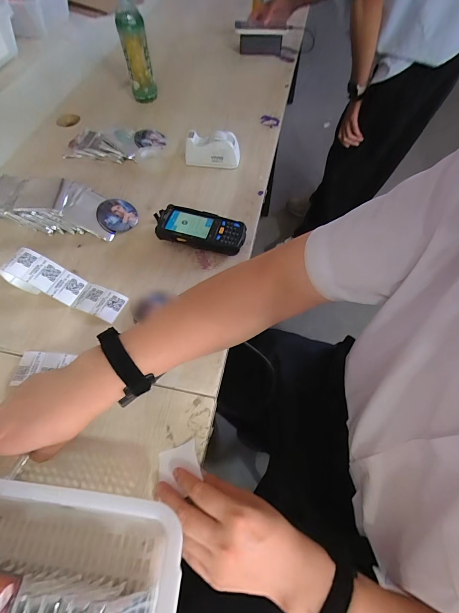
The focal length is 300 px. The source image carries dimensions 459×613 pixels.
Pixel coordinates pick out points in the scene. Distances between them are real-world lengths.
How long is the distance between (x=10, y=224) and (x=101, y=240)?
0.179 meters

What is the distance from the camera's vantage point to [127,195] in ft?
2.091

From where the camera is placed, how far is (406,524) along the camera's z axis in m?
0.334

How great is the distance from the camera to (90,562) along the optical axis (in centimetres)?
32.4

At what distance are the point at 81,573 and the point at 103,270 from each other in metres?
0.405

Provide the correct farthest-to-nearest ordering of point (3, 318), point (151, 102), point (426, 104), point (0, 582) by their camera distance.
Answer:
1. point (426, 104)
2. point (151, 102)
3. point (3, 318)
4. point (0, 582)

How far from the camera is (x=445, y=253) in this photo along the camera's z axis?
0.812 ft

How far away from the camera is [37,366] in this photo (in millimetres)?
434

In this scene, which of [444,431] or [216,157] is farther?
[216,157]

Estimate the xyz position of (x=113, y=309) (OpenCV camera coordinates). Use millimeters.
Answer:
(-184, 5, 484)

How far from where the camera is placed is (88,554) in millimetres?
327

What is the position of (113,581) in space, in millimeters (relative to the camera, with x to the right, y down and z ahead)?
(-119, 283, 313)

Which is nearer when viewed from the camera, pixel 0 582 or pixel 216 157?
pixel 0 582

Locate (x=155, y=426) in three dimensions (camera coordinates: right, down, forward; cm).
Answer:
(-9.8, 15.7, 39.9)

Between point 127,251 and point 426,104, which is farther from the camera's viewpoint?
point 426,104

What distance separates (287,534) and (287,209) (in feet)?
4.900

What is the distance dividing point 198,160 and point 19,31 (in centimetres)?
94.7

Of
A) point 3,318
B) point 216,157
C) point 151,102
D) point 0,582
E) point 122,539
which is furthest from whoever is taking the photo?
point 151,102

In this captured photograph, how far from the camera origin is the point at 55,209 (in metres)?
0.549

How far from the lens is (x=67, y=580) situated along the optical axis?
12.13 inches

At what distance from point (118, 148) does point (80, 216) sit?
8.79 inches

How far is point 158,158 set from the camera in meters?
0.679

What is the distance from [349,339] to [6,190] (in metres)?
0.713
